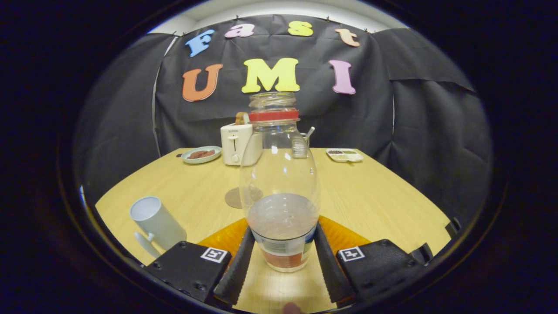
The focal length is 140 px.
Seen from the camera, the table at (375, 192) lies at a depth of 321 mm.
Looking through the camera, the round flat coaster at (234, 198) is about 306 mm away.
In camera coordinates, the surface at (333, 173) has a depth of 447 mm.
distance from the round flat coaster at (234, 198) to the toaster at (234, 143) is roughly 225 mm
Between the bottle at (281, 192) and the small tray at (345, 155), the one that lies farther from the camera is the small tray.
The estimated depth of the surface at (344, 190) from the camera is 349 mm.
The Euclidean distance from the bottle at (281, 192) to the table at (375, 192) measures 349 mm.
